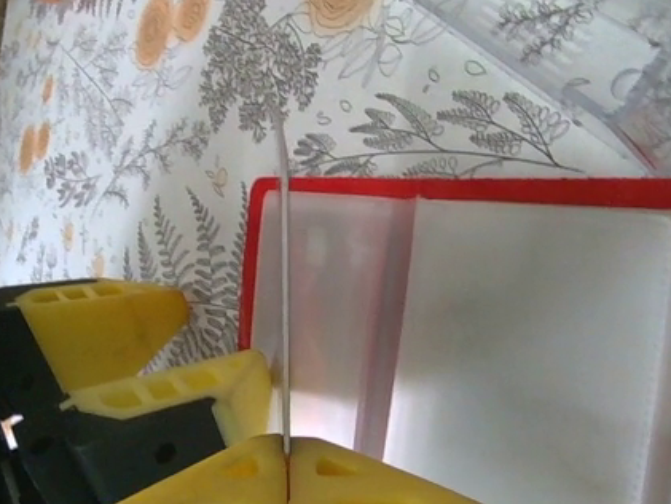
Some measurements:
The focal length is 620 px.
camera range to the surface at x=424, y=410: 15.9 centimeters.
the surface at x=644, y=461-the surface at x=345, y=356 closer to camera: The surface at x=644, y=461.
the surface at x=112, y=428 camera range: 14.7 centimeters.
